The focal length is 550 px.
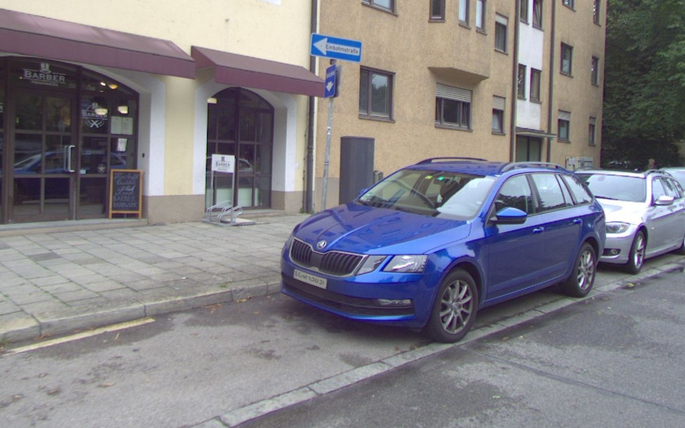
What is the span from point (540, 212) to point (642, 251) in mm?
3406

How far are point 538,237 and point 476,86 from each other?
44.2 feet

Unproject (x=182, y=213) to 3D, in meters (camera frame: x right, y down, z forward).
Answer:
(-2.97, 0.00, 9.97)

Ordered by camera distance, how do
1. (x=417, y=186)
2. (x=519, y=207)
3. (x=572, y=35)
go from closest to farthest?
(x=519, y=207) < (x=417, y=186) < (x=572, y=35)

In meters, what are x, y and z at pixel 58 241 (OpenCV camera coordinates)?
(-4.00, 0.39, 7.37)

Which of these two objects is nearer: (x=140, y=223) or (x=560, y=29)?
(x=140, y=223)

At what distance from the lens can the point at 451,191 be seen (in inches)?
270

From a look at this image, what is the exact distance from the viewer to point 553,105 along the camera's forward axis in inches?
919

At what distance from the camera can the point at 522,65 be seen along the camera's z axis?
23.5 meters

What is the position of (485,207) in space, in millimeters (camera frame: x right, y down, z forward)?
(1287, -70, 5318)

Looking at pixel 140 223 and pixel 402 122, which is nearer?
pixel 140 223

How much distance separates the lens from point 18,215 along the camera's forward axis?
26.5 feet

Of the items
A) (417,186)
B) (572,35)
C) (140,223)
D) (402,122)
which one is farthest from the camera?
(572,35)

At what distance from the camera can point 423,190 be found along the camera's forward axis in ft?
22.9

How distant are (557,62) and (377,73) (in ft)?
35.2

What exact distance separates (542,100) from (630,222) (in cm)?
1576

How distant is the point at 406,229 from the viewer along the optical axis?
4.86 meters

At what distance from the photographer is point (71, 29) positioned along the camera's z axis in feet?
25.0

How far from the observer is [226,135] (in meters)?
13.4

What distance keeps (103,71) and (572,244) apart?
745 cm

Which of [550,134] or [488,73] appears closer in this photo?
[488,73]

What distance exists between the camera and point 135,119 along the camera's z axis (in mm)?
9581

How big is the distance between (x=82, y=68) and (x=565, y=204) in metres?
7.38
